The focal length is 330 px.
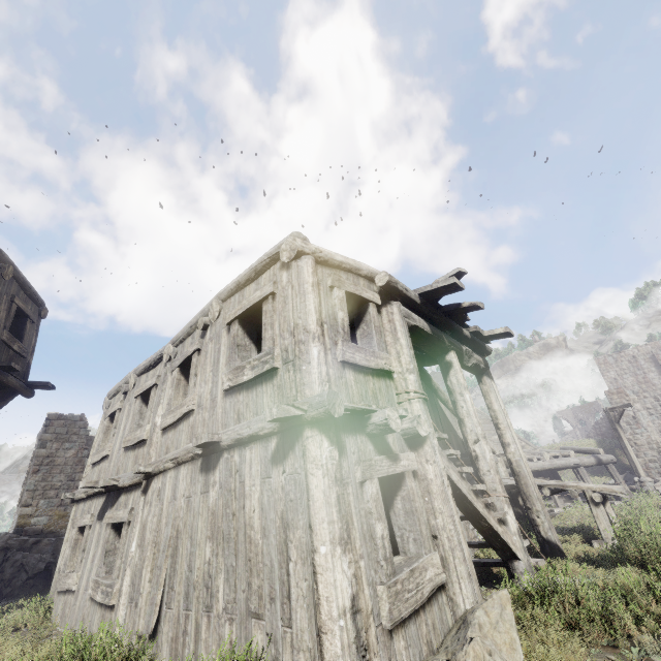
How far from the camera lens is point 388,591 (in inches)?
130

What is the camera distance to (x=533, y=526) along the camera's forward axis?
24.8 ft

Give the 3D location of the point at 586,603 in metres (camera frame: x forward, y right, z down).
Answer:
(3.99, 3.09, 3.30)

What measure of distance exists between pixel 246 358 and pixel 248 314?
748 millimetres

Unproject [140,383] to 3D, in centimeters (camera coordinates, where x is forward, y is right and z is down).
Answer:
(862, -494, 139)

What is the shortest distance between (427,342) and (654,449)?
22996 millimetres

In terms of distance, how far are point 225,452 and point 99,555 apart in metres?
4.82

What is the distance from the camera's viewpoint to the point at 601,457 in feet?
63.6

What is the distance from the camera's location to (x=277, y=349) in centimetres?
455

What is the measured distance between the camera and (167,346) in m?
7.66

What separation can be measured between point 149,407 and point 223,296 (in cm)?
336

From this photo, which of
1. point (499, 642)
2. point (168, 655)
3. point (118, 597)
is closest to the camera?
point (499, 642)

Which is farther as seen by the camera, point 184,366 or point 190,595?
point 184,366

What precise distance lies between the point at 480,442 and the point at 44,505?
22220mm

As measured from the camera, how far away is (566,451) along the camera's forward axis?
1938cm

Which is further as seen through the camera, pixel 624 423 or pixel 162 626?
pixel 624 423

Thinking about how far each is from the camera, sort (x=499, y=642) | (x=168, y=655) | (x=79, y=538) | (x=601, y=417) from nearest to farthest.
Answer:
(x=499, y=642)
(x=168, y=655)
(x=79, y=538)
(x=601, y=417)

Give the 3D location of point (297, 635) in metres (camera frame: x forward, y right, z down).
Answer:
(2.99, -0.29, 2.76)

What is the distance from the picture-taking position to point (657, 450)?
65.4ft

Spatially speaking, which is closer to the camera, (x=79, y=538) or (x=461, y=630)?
(x=461, y=630)

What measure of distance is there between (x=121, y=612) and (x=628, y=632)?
7.00 m

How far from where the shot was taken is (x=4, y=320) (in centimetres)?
927

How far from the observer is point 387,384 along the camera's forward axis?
538 cm
